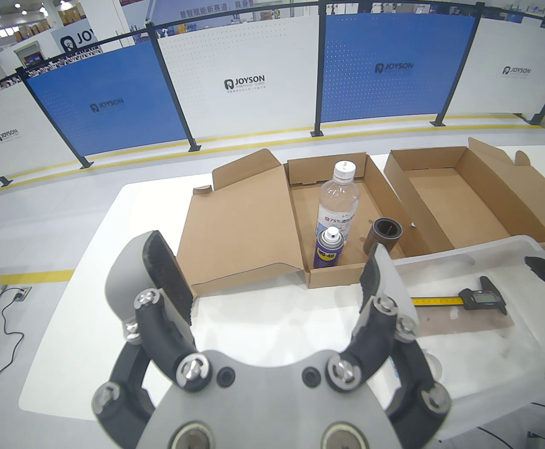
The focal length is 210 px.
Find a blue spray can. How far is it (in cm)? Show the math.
Position in the image: (329, 250)
Opposite edges: (315, 246), (342, 249)
Apparent size = √((342 - 315)² + (249 - 246)²) = 27 px
Actual size ≈ 4.2 cm
Distance = focal length × actual size / apparent size = 210 × 4.2 / 27 = 32.7 cm
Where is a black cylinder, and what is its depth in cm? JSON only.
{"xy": [383, 237], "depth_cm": 34.8}
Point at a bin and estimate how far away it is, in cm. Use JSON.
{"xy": [469, 250], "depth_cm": 29.3}
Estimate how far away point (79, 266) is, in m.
0.46
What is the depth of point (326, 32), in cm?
172.2
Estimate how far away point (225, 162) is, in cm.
216.7
